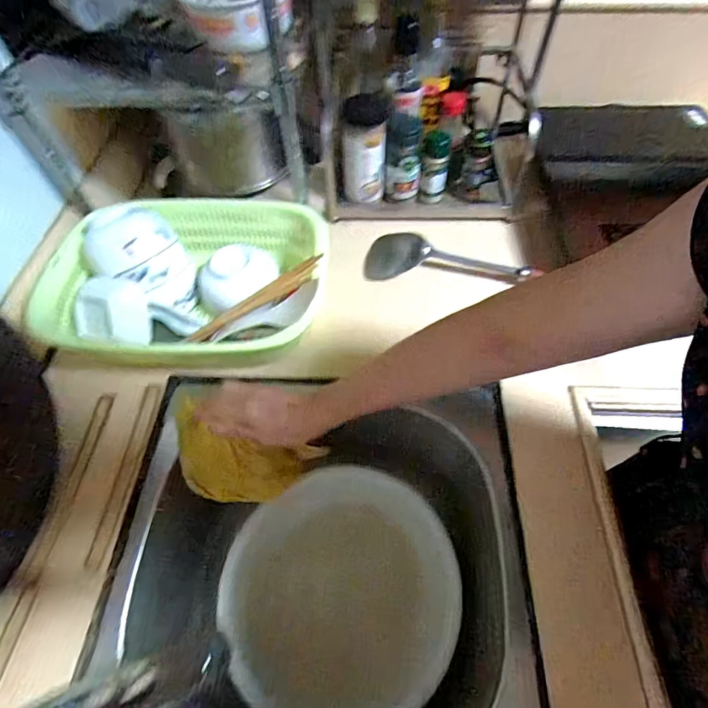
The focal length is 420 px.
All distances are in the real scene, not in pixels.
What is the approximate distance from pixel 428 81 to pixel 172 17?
360 mm

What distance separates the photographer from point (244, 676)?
488 millimetres

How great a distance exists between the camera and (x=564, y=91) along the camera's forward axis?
2.472 ft

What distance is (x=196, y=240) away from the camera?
64.8 cm

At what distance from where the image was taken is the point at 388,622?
53.7cm

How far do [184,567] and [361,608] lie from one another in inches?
8.99

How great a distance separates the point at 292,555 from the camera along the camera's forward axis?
0.581m

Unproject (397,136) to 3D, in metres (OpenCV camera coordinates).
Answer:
(0.063, -0.314, 0.601)

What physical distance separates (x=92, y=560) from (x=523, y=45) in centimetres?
91.0

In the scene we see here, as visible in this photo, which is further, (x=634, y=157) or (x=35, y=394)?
(x=634, y=157)

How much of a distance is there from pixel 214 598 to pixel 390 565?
8.90 inches

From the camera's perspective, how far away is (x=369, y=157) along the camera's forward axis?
626mm

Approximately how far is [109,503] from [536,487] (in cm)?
47.9

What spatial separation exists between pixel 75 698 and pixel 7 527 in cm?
16.4

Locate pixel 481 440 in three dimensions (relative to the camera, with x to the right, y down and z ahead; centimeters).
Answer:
(15.4, 10.4, 50.4)

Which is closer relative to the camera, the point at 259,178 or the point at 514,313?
the point at 514,313

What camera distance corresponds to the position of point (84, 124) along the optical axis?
66.2 centimetres

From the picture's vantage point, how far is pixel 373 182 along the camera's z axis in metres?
0.658

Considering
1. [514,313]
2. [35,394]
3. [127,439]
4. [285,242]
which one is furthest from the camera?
[285,242]

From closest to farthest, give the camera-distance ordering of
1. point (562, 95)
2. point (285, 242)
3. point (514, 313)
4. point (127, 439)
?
point (514, 313)
point (127, 439)
point (285, 242)
point (562, 95)

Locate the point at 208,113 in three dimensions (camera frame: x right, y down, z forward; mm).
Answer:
(-203, -337, 593)

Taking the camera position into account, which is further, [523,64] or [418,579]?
[523,64]

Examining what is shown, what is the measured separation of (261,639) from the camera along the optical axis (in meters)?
0.518
